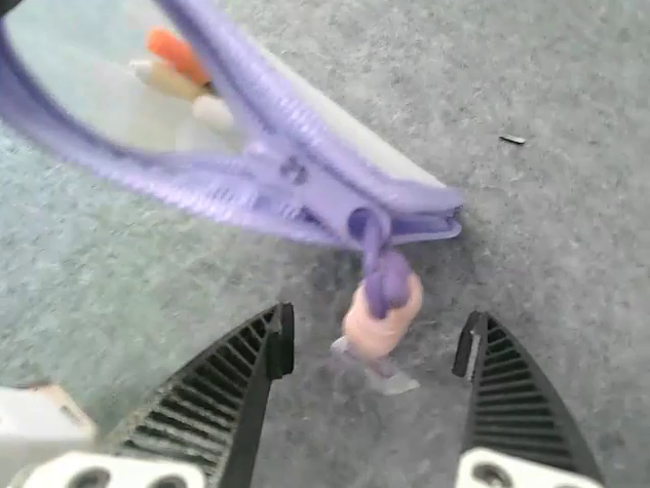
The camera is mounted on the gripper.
The depth of the surface at (146, 468) is 76 millimeters.
Looking through the camera, the surface at (121, 20) is about 374 millimeters away.
Seen from the camera, the surface at (605, 181) lies at a depth of 267 millimeters.
